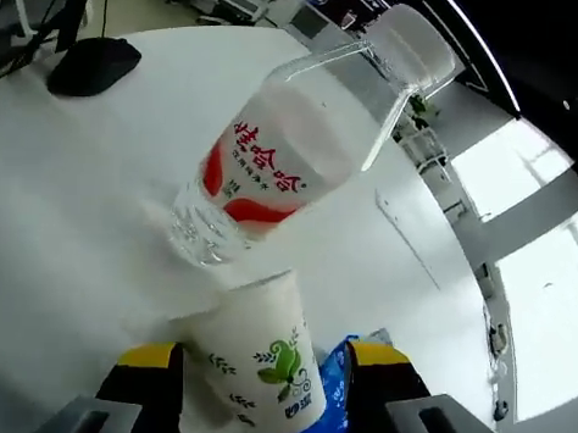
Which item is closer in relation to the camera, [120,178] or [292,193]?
[292,193]

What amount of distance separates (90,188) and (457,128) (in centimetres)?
561.8

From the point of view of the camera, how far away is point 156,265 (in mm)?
140

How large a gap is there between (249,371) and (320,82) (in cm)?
10.9

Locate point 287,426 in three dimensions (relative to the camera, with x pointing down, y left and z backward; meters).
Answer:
(0.099, -0.002, -0.093)

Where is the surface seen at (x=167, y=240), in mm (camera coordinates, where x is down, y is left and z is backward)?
(15, 78, -152)

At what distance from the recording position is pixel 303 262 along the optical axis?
9.08 inches

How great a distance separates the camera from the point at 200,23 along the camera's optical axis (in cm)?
216.5

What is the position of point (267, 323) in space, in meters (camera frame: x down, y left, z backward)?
(0.040, 0.007, -0.089)

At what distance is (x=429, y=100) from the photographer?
5272mm

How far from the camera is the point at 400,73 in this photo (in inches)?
2.80

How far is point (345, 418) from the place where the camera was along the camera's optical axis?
14.3 cm

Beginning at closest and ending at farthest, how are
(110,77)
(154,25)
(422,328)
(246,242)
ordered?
(246,242) → (110,77) → (422,328) → (154,25)

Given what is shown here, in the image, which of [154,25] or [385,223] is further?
[154,25]

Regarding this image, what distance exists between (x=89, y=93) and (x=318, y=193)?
0.661 feet

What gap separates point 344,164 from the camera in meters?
0.092

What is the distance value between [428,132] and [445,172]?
0.588 meters

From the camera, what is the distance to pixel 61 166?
117 mm

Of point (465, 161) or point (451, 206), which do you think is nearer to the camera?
point (451, 206)

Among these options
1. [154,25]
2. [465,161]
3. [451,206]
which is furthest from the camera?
[465,161]

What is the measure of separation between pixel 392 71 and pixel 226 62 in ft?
1.110

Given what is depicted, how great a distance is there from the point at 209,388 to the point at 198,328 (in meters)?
0.065

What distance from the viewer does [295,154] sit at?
0.288ft
